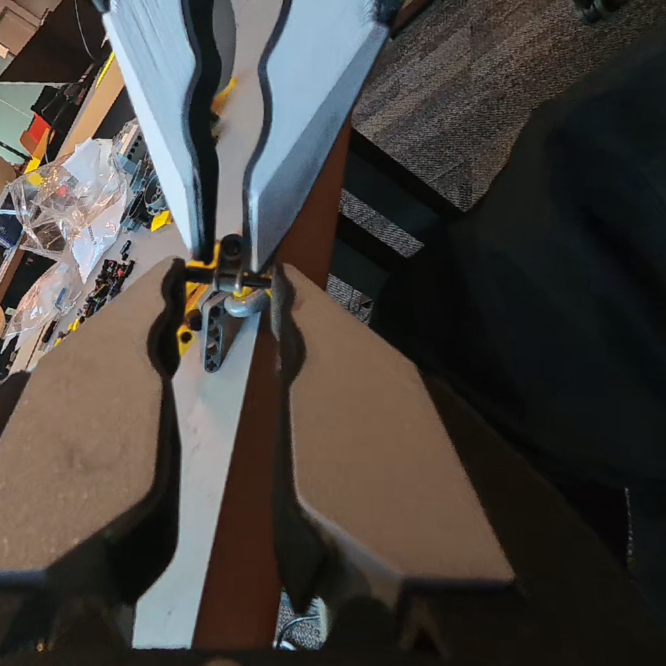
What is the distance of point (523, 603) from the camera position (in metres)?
0.067

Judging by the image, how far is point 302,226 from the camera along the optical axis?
0.837ft

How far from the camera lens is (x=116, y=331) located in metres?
0.097

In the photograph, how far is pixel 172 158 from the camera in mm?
126

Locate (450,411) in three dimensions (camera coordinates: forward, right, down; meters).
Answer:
(0.093, 0.017, 0.012)

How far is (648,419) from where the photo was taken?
0.845ft

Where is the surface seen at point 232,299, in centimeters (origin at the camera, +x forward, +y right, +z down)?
(21.7, -4.4, -1.4)

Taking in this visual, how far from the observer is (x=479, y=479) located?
0.267ft

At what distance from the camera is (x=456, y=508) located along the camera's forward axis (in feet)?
0.252

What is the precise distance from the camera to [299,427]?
0.085 metres

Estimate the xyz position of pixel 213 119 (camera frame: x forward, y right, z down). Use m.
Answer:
(0.417, -0.101, -0.172)

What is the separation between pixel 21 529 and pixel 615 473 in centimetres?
30.0

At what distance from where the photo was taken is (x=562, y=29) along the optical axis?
1237 millimetres
